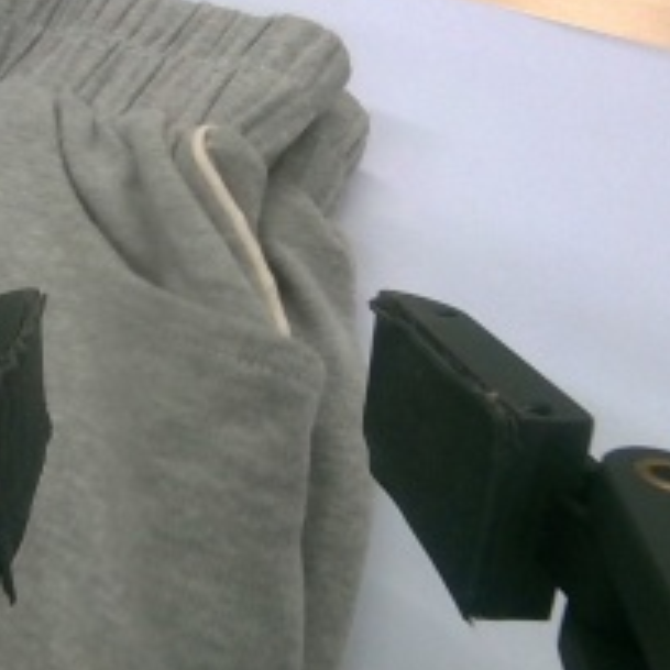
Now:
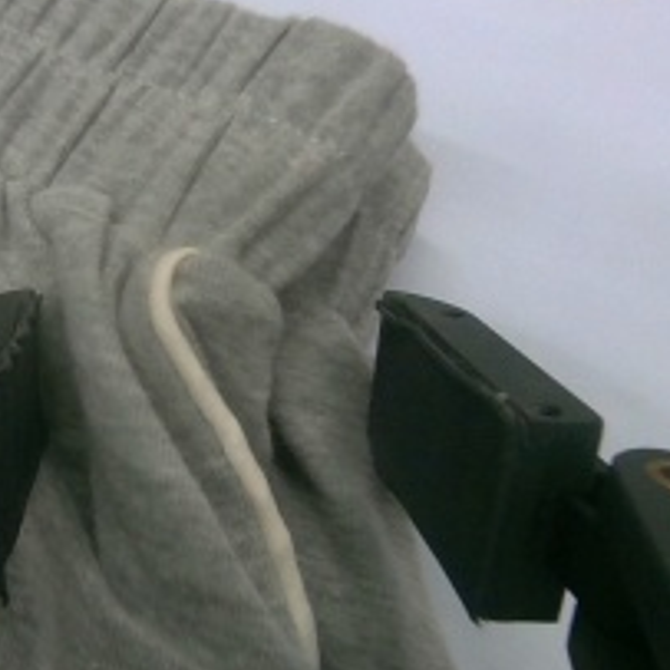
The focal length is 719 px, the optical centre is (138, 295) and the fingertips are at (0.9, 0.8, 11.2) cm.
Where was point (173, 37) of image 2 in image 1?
[201, 30]
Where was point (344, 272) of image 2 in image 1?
[309, 170]
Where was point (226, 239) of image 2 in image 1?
[234, 124]
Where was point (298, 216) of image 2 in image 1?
[276, 117]
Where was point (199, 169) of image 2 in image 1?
[218, 95]
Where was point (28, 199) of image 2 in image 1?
[111, 122]
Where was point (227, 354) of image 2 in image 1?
[235, 182]
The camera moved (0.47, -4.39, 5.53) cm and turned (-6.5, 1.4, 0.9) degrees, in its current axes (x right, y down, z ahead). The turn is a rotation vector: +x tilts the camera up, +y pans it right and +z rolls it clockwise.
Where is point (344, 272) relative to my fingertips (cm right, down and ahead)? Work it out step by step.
In image 1: (309, 170)
Lens distortion: small
With the camera's turn undone = (309, 170) rotated by (6.5, -1.4, -0.9) degrees = (292, 82)
Disparity in y = 82 - 272 = -190 px
Pixels from centre = 82 - 295 = -213 px
Depth = (focal length · move down - pixels from centre · move ahead) / disparity = (719 · (-4.39) - (-213) · 5.53) / (-190) = (-3156.41 - (-1177.89)) / (-190) = -1978.52 / (-190) = 10.4 cm
Right of the camera = (x - centre x) · depth / focal length = (344 - 138) · 10.4 / 719 = 3.0 cm
Down from the camera = (y - centre y) · depth / focal length = (272 - 295) · 10.4 / 719 = -0.3 cm
From the fingertips = (right, down, depth) - fingertips = (3.0, -0.3, 10.4) - (0.9, 0.8, 11.2) = (2.1, -1.1, -0.8) cm
Between the fingers? maybe
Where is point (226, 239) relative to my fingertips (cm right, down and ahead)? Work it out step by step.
In image 1: (234, 124)
Lens distortion: small
With the camera's turn undone = (234, 124) rotated by (6.5, -1.4, -0.9) degrees = (216, 34)
Disparity in y = 34 - 239 = -205 px
Pixels from centre = 34 - 295 = -261 px
Depth = (focal length · move down - pixels from centre · move ahead) / disparity = (719 · (-4.39) - (-261) · 5.53) / (-205) = (-3156.41 - (-1443.33)) / (-205) = -1713.08 / (-205) = 8.4 cm
Right of the camera = (x - centre x) · depth / focal length = (226 - 138) · 8.4 / 719 = 1.0 cm
Down from the camera = (y - centre y) · depth / focal length = (239 - 295) · 8.4 / 719 = -0.7 cm
From the fingertips = (right, down, depth) - fingertips = (1.0, -0.7, 8.4) - (0.9, 0.8, 11.2) = (0.1, -1.5, -2.8) cm
Between the fingers? no
